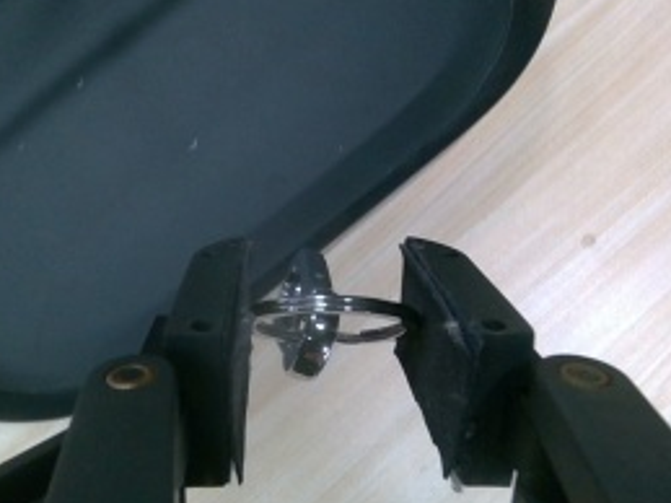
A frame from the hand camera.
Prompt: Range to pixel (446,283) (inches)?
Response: It's roughly 3.6 inches from the lens.

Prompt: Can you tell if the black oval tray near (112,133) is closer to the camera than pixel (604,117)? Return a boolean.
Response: True

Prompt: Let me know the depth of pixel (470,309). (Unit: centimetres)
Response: 8.4 centimetres, roughly.

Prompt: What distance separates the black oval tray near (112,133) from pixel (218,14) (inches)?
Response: Looks like 2.4 inches.

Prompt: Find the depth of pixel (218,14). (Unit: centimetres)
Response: 21.2 centimetres or so.

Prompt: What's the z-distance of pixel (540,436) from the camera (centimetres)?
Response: That's 7.1 centimetres.

